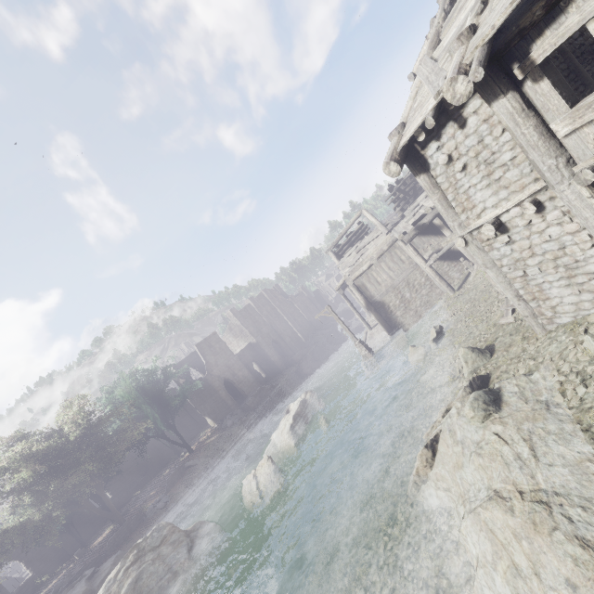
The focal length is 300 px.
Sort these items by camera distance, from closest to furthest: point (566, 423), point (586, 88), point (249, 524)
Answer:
point (566, 423) < point (586, 88) < point (249, 524)

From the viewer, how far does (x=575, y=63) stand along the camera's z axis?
9.91m

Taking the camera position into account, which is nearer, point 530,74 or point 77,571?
point 530,74

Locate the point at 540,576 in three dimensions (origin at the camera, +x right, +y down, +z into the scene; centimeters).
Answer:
(350, 402, 426)

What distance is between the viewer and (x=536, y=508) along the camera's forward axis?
485cm

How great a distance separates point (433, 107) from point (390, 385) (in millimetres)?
14027

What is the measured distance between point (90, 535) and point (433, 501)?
42.2 m

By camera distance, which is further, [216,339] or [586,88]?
[216,339]

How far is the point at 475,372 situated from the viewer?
1025 centimetres

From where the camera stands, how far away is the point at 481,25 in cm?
553

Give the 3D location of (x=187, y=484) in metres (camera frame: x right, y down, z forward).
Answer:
(-9.78, 16.77, 26.62)

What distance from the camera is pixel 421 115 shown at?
22.7 ft

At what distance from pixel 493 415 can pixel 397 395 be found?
26.7ft

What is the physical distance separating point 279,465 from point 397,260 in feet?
53.1

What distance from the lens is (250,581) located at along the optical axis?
1176 cm

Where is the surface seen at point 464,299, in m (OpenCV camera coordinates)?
(9.87, 0.14, 17.50)

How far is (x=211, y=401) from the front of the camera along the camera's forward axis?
38719mm

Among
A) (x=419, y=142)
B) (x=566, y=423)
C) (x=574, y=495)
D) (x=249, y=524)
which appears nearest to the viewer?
(x=574, y=495)

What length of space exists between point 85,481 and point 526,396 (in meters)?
30.6

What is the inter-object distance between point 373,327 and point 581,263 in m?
23.2

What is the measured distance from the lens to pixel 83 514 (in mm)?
33438

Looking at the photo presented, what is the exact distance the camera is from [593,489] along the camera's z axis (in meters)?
4.59

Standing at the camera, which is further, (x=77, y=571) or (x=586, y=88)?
(x=77, y=571)
